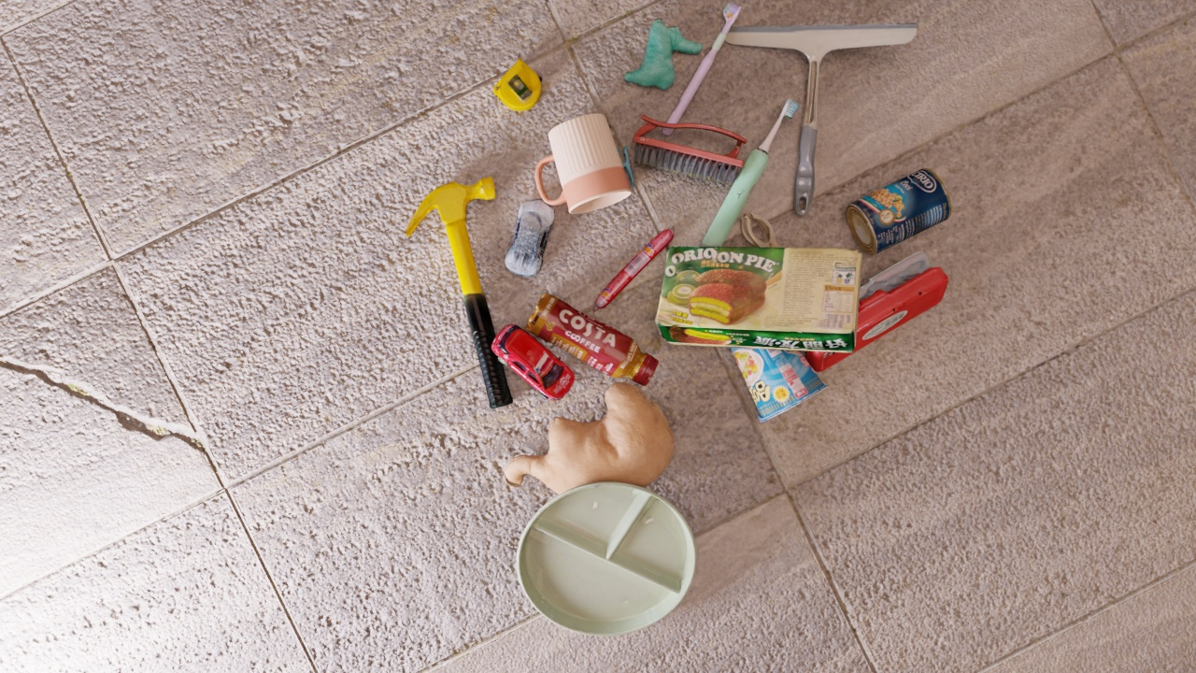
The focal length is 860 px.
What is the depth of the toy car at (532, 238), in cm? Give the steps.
Edges: (540, 199), (519, 275)
Real size across the view ≈ 10.4 cm
Size in the image = √((540 − 519)² + (275 − 199)²) = 79 px
Distance = focal length × real size / size in the image = 860 × 10.4 / 79 = 113.2 cm
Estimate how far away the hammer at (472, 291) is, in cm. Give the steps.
Edges: (475, 183), (492, 408)
Real size across the view ≈ 29.5 cm
Size in the image = √((492 − 475)² + (408 − 183)²) = 226 px
Distance = focal length × real size / size in the image = 860 × 29.5 / 226 = 112.3 cm
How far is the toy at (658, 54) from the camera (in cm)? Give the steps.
Edges: (675, 27), (644, 86)
Real size across the view ≈ 8.9 cm
Size in the image = √((675 − 644)² + (86 − 27)²) = 67 px
Distance = focal length × real size / size in the image = 860 × 8.9 / 67 = 114.2 cm
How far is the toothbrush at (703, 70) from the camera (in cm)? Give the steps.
Edges: (735, 4), (674, 123)
Real size across the view ≈ 17.6 cm
Size in the image = √((735 − 674)² + (123 − 4)²) = 134 px
Distance = focal length × real size / size in the image = 860 × 17.6 / 134 = 113.0 cm
